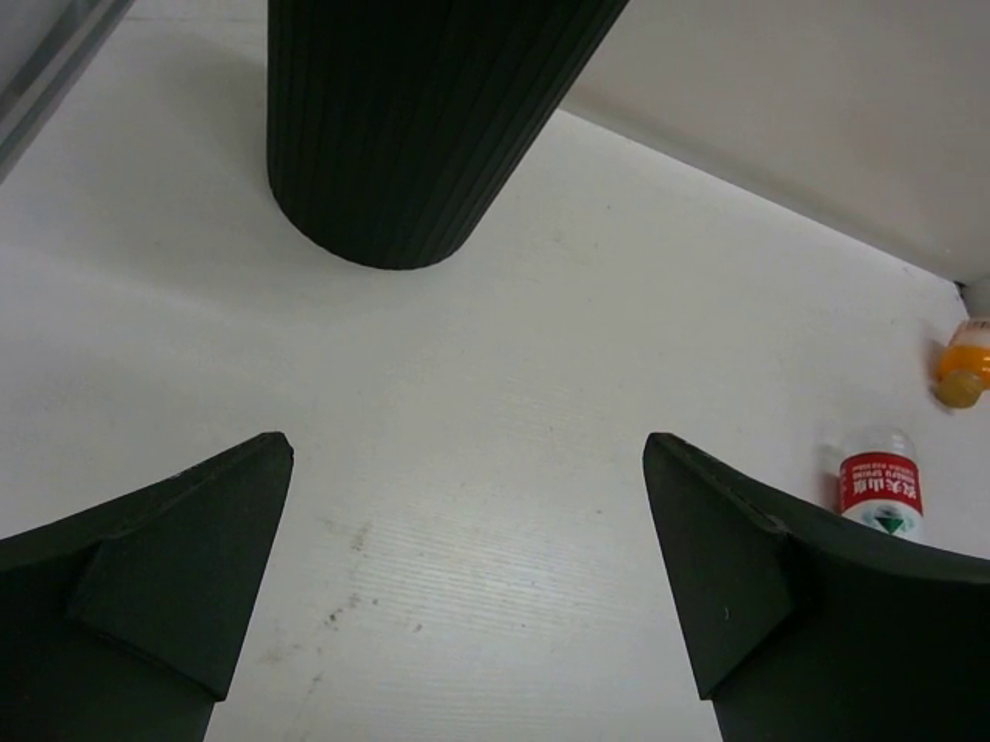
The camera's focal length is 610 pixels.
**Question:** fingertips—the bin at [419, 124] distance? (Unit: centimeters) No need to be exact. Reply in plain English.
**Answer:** 27 centimeters in a straight line.

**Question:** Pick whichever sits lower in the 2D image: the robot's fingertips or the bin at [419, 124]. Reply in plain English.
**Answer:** The robot's fingertips are lower in the 2D image.

